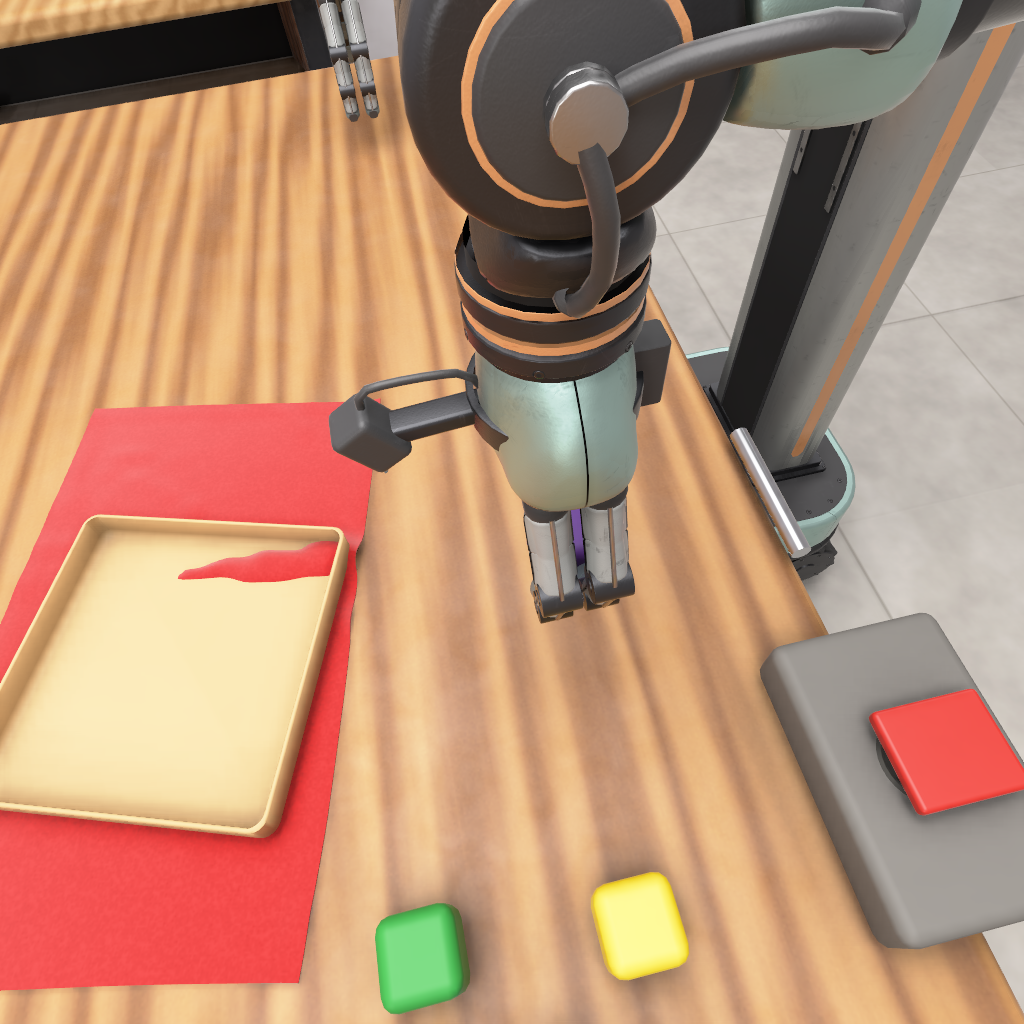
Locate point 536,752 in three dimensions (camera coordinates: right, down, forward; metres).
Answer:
(0.015, 0.148, 0.406)

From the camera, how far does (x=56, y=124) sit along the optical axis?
87.4cm

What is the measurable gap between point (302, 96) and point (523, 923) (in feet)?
3.177

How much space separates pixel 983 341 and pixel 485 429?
1797 mm

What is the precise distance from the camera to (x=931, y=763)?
33.8 centimetres

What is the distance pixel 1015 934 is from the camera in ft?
3.143

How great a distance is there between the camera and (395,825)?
38.9 cm

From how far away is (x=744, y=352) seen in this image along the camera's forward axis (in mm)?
1046

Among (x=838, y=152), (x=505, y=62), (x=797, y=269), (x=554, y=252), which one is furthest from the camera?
(x=797, y=269)

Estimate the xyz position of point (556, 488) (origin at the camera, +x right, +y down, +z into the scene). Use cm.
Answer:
(1.5, -0.8, 22.7)

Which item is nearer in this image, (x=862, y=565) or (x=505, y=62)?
(x=505, y=62)

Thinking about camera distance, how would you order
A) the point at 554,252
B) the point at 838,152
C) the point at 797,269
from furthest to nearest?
the point at 797,269, the point at 838,152, the point at 554,252

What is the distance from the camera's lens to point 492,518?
0.499 metres

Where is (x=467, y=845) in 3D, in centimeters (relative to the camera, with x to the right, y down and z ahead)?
(-2.6, 19.2, 38.1)

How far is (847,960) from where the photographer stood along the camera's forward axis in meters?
0.340

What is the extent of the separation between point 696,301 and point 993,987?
161.0cm

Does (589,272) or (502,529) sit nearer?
(589,272)

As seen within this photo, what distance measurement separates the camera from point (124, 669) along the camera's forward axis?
0.448 meters

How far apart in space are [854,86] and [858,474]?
142.5 cm

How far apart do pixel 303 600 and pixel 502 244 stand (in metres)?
0.359

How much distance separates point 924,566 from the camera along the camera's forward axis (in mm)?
1276

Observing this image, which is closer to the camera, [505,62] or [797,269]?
[505,62]

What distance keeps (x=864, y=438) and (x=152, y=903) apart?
150.1 centimetres
